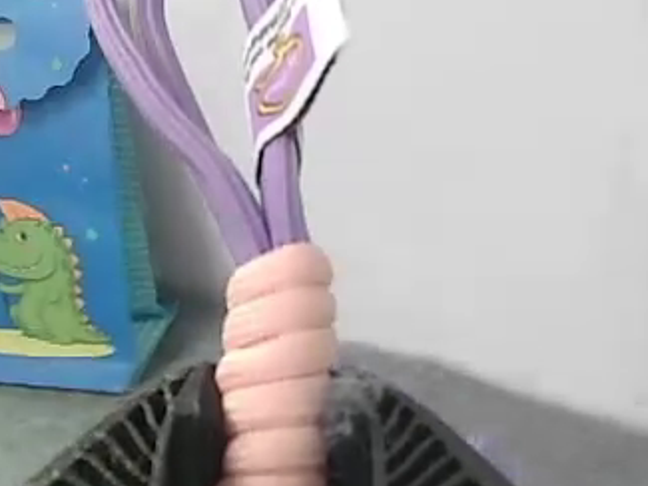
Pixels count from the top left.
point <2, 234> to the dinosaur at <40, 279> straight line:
1.6 inches
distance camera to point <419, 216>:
20.6 inches
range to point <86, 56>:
20.4 inches
